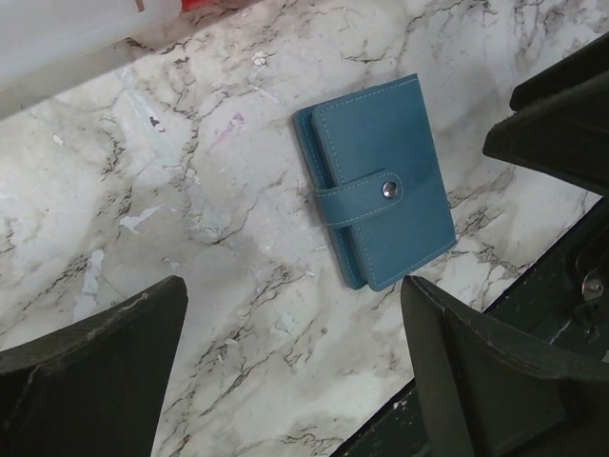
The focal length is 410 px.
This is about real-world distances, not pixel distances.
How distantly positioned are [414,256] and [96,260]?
0.538 feet

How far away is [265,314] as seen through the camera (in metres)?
0.218

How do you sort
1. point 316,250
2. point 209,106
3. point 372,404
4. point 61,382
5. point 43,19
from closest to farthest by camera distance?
1. point 61,382
2. point 43,19
3. point 209,106
4. point 316,250
5. point 372,404

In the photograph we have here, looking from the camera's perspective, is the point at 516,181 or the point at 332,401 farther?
the point at 516,181

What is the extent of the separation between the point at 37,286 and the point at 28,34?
0.316 ft

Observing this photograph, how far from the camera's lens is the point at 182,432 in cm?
20.4

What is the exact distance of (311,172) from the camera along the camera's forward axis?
220 millimetres

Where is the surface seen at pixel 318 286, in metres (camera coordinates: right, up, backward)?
(0.008, -0.032, -0.231)

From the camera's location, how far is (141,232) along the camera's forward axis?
188 millimetres

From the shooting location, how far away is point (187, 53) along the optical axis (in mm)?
191

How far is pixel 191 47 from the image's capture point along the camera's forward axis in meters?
0.192

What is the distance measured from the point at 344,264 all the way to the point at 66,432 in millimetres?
169

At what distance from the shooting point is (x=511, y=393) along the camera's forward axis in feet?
0.224

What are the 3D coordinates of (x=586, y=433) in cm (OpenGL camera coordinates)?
(3.8, -2.8, -5.4)

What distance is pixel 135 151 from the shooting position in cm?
18.5

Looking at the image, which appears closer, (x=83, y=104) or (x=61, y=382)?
(x=61, y=382)

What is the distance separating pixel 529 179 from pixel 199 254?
0.248m

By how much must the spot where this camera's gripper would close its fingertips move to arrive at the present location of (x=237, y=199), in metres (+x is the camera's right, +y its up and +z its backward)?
(-0.030, 0.035, -0.058)

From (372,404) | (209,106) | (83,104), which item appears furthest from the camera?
(372,404)

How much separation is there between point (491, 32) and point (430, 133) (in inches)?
4.02

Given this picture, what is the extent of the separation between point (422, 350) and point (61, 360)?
9.2 centimetres

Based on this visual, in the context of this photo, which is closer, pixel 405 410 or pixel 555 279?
pixel 405 410

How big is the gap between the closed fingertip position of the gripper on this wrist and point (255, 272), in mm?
69

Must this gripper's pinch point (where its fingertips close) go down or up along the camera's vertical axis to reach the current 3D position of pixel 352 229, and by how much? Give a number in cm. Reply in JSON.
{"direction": "up", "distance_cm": 2.0}

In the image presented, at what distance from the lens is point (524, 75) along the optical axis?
0.293 m

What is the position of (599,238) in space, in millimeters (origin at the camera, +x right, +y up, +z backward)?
(248, -8, -338)

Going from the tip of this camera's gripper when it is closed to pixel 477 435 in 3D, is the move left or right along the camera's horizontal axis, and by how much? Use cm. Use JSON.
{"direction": "right", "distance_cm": 3.9}
